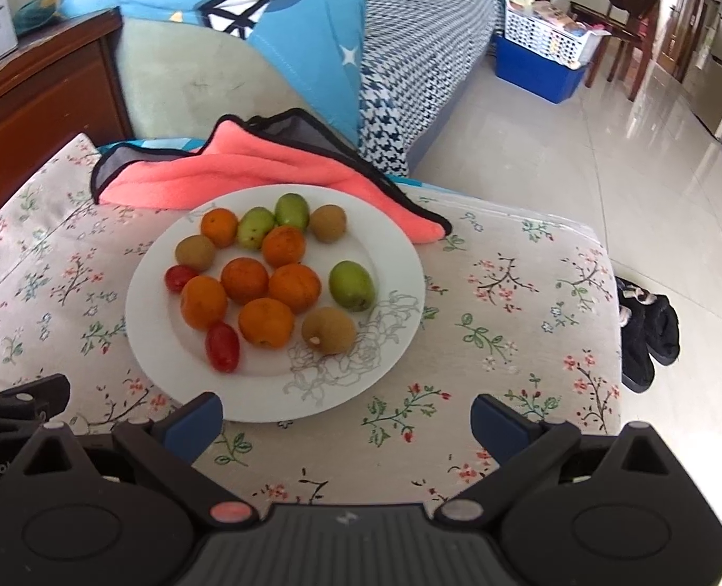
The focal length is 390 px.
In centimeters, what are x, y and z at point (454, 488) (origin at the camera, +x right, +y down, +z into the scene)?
(5.2, 10.6, 19.1)

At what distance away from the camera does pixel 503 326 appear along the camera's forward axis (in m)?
0.26

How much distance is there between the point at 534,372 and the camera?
23.9 cm

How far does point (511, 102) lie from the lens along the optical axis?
1318 mm

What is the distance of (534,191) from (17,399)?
107.4cm

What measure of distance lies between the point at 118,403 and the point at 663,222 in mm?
1364

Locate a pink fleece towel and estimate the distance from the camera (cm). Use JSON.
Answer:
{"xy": [246, 172], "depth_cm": 31.9}

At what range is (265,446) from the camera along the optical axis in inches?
7.72

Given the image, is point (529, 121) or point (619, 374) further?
point (529, 121)

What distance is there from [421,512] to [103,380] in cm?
23.8

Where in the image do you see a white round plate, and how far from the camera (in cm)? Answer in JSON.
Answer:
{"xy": [392, 246], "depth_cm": 28.2}

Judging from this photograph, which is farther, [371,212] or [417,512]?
[371,212]

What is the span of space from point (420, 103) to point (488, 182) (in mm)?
368

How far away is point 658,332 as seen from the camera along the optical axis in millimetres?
603

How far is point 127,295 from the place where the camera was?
239mm

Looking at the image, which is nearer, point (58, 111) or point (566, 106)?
point (58, 111)

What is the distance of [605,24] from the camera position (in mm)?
1277

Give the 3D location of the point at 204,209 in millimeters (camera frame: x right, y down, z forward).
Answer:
(-128, -70, 299)

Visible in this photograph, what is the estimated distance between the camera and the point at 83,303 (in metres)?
0.25
